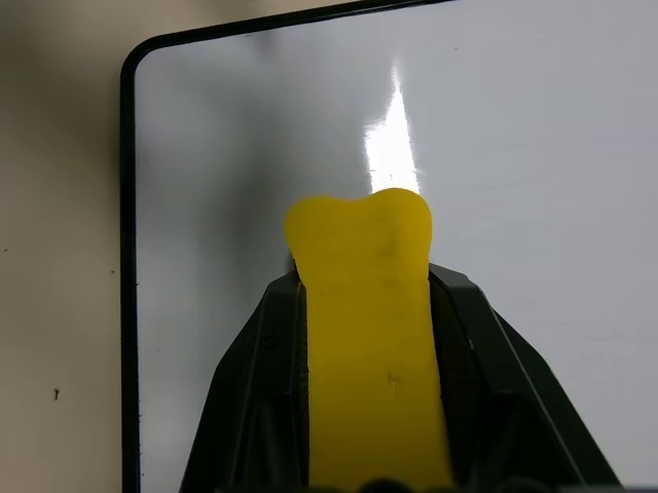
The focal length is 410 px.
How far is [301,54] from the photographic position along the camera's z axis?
0.418 feet

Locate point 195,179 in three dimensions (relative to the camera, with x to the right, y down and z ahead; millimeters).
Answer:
(-38, -20, 119)

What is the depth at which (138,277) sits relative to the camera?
11.3 centimetres

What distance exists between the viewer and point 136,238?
0.12 meters

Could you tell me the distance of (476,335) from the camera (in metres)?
0.07

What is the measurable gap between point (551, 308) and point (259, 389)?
83 mm

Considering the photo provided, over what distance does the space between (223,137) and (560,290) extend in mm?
105

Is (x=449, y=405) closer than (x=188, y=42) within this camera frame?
Yes

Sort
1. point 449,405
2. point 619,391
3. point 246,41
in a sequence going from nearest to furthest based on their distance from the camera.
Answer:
point 449,405, point 619,391, point 246,41

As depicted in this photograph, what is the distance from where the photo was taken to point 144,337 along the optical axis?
0.11 meters

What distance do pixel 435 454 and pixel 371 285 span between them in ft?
0.11

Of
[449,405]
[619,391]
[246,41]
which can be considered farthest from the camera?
[246,41]

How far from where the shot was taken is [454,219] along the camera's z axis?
114mm

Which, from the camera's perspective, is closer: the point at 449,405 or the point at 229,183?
the point at 449,405

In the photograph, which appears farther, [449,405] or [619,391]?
[619,391]

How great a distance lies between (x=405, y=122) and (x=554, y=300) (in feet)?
0.21

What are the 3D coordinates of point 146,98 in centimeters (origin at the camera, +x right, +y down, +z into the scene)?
(-5.5, -4.6, 12.6)

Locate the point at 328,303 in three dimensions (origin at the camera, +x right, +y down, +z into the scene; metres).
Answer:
(0.001, 0.012, 0.086)

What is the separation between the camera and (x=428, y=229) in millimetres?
91

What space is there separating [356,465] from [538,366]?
3.6cm

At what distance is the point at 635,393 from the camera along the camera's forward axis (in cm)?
10.1

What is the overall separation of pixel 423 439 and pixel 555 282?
0.06 m

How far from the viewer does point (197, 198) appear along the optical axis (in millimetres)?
118
